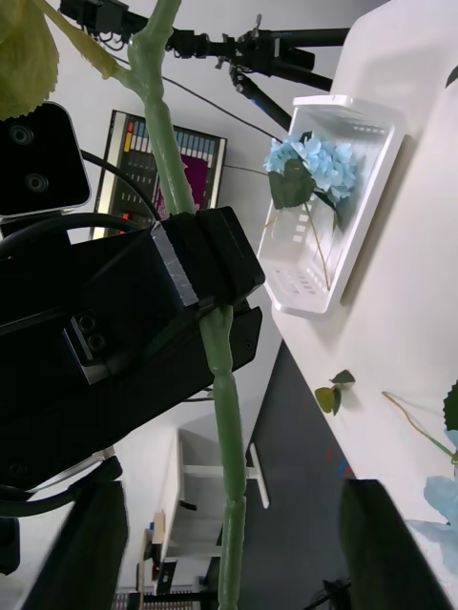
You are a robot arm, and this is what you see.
<question>the depth at pixel (301, 37)?
1) 1.7 m 2) 1.0 m</question>
<answer>2) 1.0 m</answer>
<question>From this vantage point, how far off is pixel (195, 469)?
1) 1.8 m 2) 3.0 m 3) 5.1 m 4) 1.0 m</question>
<answer>2) 3.0 m</answer>
<question>How far off is pixel (239, 165) from whoever took this picture?
1) 3.9 m 2) 2.2 m 3) 1.2 m 4) 7.1 m</question>
<answer>2) 2.2 m</answer>
